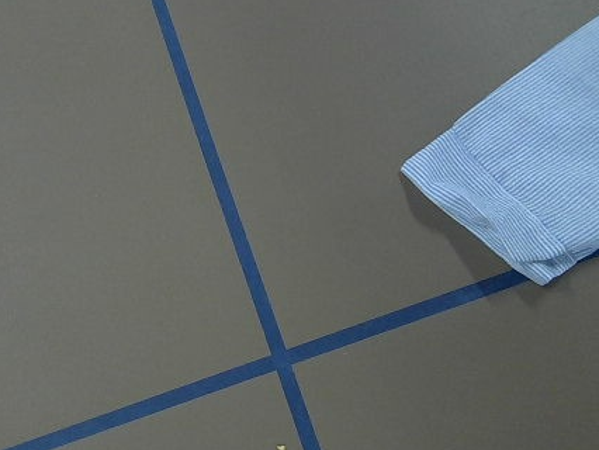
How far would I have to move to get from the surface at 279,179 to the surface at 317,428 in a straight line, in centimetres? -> Best guess: 16.6 centimetres.
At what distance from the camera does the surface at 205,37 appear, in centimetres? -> 48.8 centimetres.
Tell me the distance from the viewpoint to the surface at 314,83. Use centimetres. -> Around 47.1 centimetres.
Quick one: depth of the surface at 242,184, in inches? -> Close to 17.8 inches.
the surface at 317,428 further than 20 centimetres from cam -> yes
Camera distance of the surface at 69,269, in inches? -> The camera is 17.5 inches from the surface at 69,269.
